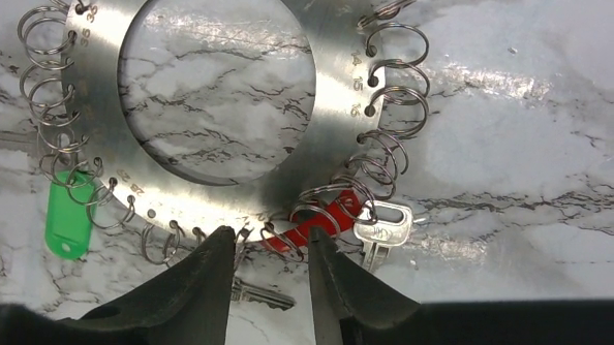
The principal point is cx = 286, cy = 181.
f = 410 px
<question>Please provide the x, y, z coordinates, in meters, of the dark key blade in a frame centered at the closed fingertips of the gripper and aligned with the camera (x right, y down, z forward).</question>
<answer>(-0.005, 0.035, 0.047)</answer>
